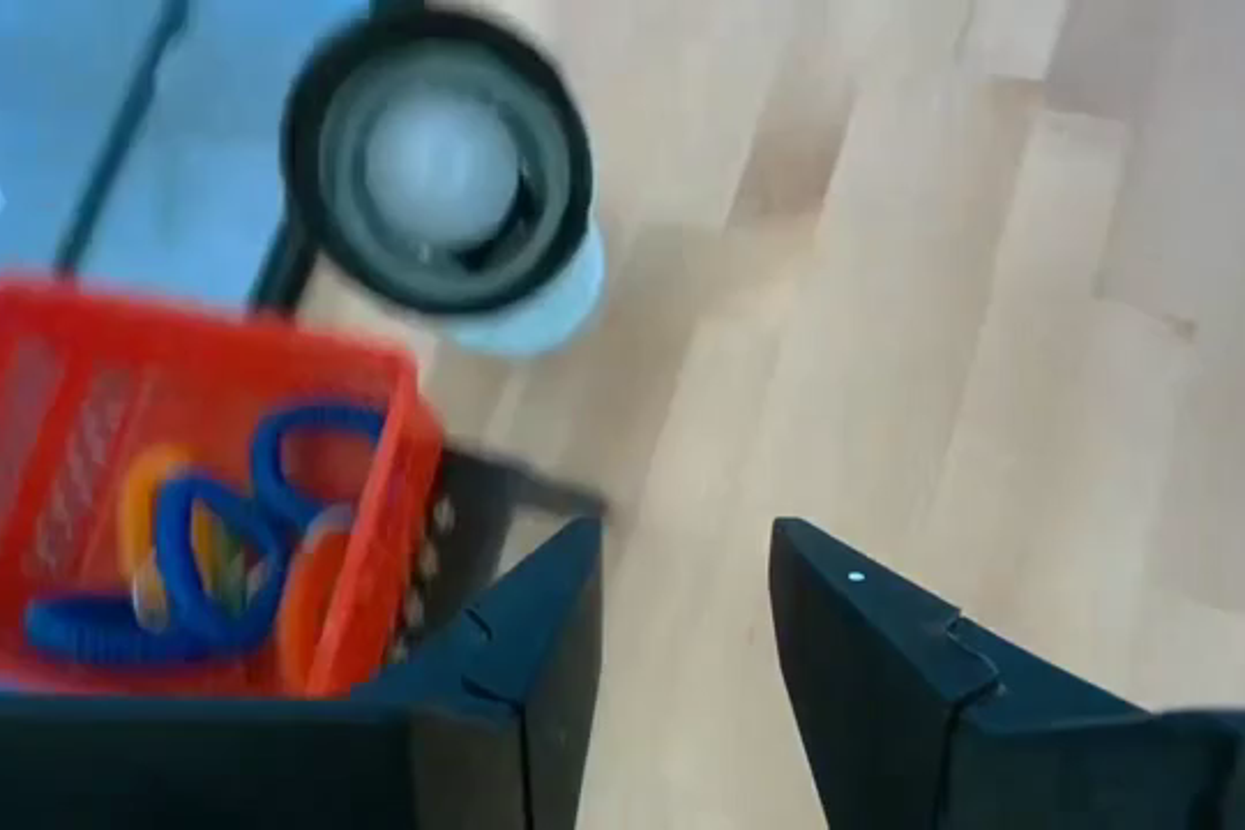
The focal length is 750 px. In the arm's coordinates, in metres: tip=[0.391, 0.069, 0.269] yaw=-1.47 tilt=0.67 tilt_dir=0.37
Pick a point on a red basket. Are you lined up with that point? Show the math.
Red basket: pixel (31, 462)
Where the gripper would land if lowered vertically: (753, 616)
Gap right in the image ≈ -0.233 m
Gap up in the image ≈ 0.047 m
Image right, in the arm's axes = (cos(yaw), sin(yaw)) = (cos(-1.47), sin(-1.47)) = (0.101, -0.995)
Image up, in the arm's axes = (-sin(yaw), cos(yaw)) = (0.995, 0.101)
Move = gap right · image right + gap up · image up = -0.233 · (0.101, -0.995) + 0.047 · (0.995, 0.101) = (0.023, 0.237) m
Goal = tip + move = (0.391, 0.069) + (0.023, 0.237) = (0.414, 0.306) m
Length of the move = √(0.023² + 0.237²) = 0.238 m
Lined up (within 0.02 m)? 0.238 ≥ 0.02, so no
